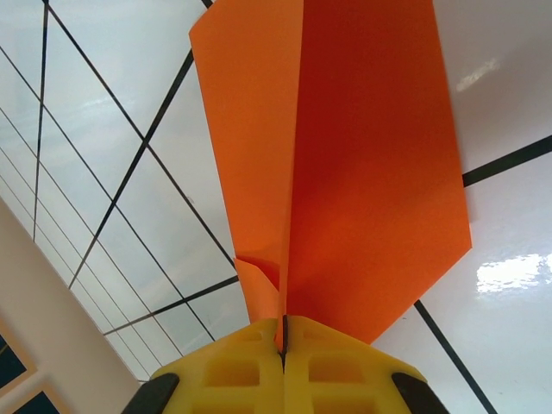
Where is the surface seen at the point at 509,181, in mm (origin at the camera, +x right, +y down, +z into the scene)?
(66, -8, 96)

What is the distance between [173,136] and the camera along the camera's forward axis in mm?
184

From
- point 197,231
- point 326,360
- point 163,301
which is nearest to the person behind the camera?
point 326,360

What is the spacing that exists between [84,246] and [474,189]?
413 millimetres

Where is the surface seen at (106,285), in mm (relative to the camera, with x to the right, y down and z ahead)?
(-211, 94, 421)

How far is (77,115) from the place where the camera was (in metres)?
0.25

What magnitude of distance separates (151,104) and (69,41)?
0.250 feet

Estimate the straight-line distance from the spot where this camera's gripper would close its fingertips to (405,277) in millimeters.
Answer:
58

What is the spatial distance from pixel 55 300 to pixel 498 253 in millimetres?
687

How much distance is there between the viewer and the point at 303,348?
72mm

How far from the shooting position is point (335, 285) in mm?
143

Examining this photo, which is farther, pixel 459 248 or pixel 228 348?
pixel 459 248

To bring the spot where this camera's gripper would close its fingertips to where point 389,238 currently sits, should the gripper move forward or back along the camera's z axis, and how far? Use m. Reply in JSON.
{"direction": "forward", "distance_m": 0.029}

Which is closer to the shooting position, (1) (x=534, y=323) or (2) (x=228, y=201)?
(1) (x=534, y=323)

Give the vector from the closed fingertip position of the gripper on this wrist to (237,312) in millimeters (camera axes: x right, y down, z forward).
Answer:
(-29, 36, 144)

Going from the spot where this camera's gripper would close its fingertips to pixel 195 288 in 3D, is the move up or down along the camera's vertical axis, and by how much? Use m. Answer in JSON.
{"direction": "down", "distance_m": 0.025}

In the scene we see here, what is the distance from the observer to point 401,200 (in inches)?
4.49

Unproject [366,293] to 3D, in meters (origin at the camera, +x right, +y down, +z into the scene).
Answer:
(0.037, 0.034, 0.138)

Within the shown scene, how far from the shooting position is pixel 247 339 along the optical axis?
77 millimetres

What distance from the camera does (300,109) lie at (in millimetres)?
120

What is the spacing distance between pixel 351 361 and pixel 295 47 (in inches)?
3.82

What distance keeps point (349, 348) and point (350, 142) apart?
68 mm

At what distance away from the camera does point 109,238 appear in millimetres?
329

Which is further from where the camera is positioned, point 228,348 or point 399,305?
point 399,305

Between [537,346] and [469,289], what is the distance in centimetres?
2.7

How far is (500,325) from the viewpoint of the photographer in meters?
0.12

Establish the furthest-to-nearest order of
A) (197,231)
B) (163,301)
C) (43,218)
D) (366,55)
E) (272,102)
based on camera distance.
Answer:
(43,218) → (163,301) → (197,231) → (272,102) → (366,55)
